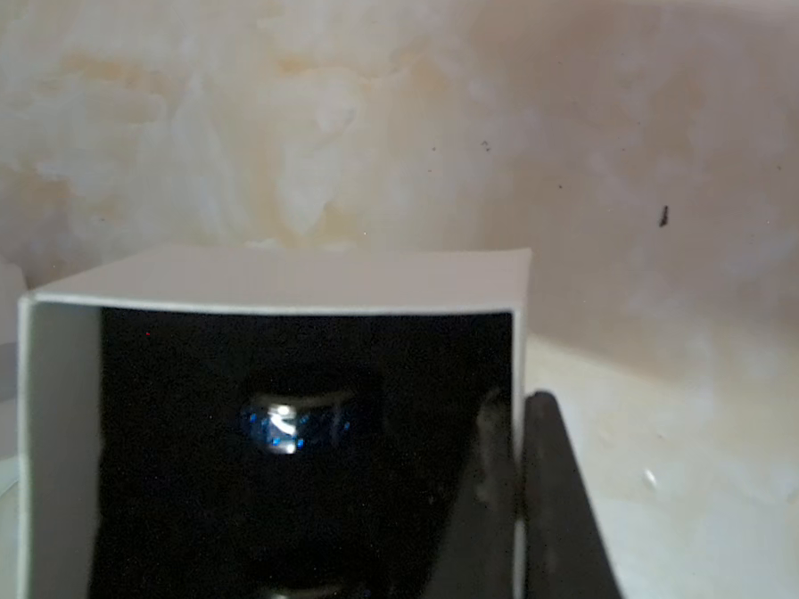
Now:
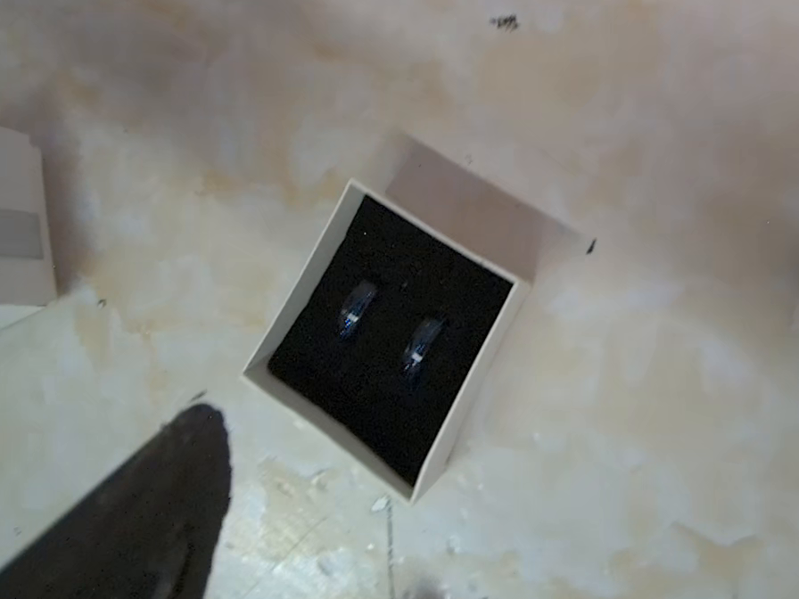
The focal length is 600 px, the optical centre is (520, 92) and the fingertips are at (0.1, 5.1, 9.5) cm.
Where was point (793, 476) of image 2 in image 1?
out of view
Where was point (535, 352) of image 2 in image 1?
[625, 368]
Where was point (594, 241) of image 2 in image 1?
[665, 208]
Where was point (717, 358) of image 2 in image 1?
out of view
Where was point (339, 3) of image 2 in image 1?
[295, 4]
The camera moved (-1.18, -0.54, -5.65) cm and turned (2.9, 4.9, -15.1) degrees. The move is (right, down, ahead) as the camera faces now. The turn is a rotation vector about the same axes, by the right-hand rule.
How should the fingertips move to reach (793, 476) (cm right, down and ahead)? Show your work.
Match in image 1: out of view, so can't triangulate
Depth by eye ≈ 20.3 cm
Right of the camera ≈ 9.3 cm
Down from the camera ≈ 12.2 cm
From the fingertips = (right, down, depth) − fingertips = (9.3, 12.2, 20.3) − (0.1, 5.1, 9.5) = (9.2, 7.1, 10.8) cm
Between the fingers? no
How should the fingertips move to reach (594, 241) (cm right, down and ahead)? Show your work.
Match in image 1: (665, 208)
Lens distortion: small, but non-square pixels can throw off triangulation
Depth by eye ≈ 23.6 cm
Right of the camera ≈ 2.9 cm
Down from the camera ≈ 5.5 cm
From the fingertips = (right, down, depth) − fingertips = (2.9, 5.5, 23.6) − (0.1, 5.1, 9.5) = (2.8, 0.4, 14.1) cm
Between the fingers? no
